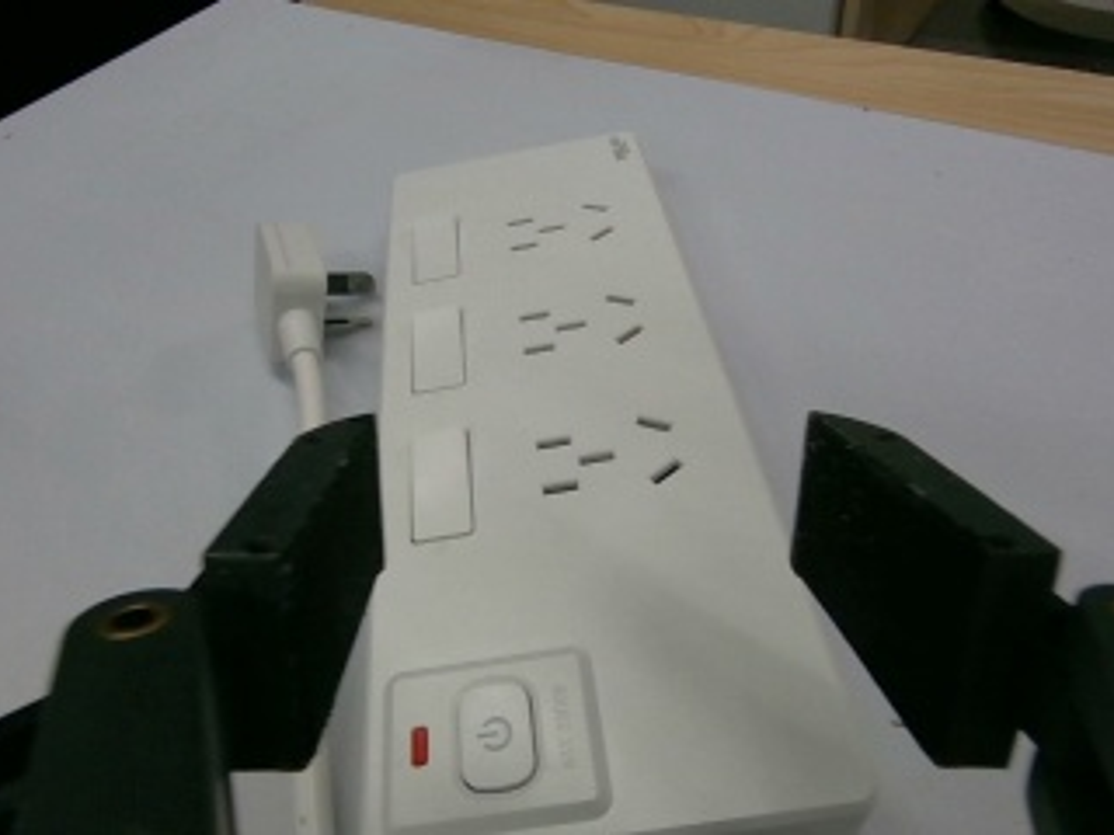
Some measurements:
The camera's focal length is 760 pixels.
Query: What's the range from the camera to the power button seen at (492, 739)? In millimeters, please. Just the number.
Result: 131
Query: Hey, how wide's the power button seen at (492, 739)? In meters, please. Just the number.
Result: 0.014
